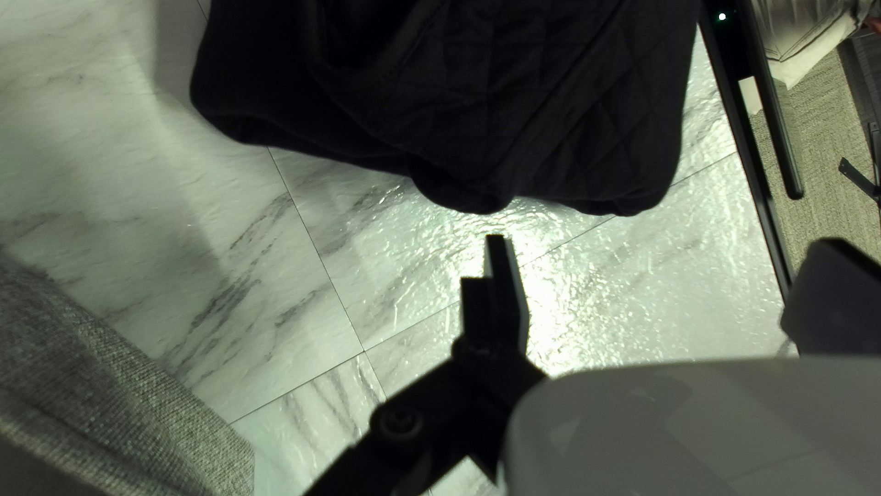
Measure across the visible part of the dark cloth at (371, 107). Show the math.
Actual size ~ 23.0 cm
Endpoints: (196, 107), (682, 107)
Apparent size = 682 - 196 = 486 px
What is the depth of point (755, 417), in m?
0.068
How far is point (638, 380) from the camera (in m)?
0.074
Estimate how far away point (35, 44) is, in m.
0.214
